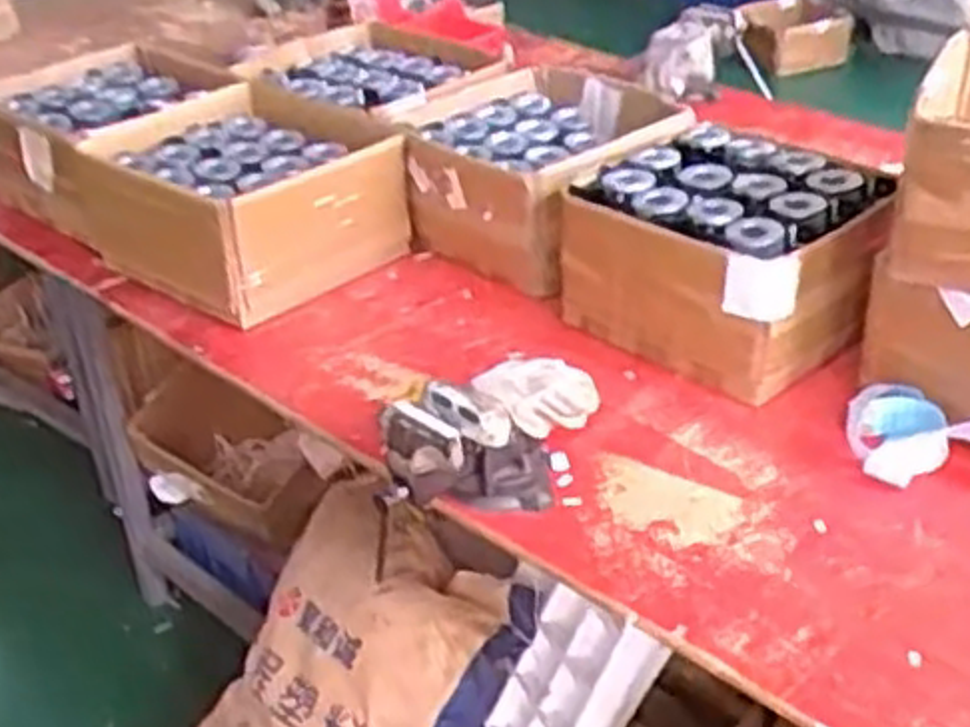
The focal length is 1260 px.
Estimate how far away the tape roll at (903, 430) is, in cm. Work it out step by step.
Edges: (845, 433), (949, 433)
Real size ≈ 11.0 cm
Size in pixels = 949 - 845 = 104 px
Distance = focal length * real size / size in pixels = 1260 * 11.0 / 104 = 133.3 cm
